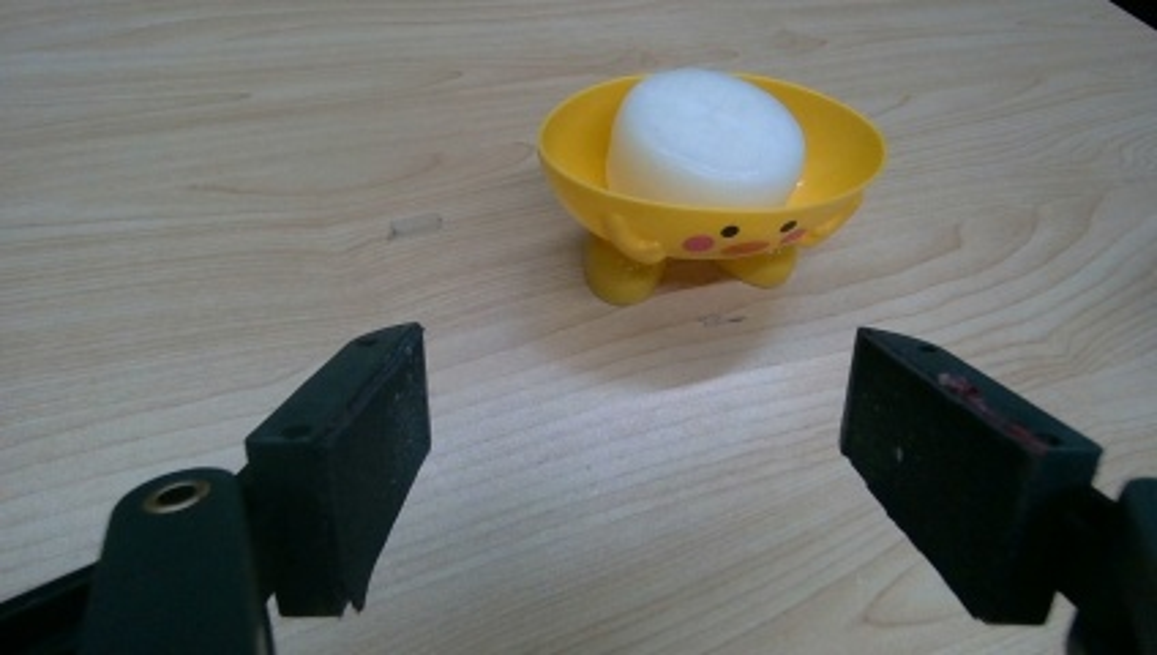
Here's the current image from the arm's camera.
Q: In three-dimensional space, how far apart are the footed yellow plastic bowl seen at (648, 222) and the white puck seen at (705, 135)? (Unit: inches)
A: Approximately 1.4 in.
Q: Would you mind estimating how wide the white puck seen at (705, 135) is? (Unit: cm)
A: Approximately 6.3 cm.
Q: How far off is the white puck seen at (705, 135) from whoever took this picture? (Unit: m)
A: Approximately 0.189 m.
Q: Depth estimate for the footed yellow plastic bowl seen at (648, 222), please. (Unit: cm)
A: Approximately 18.5 cm.
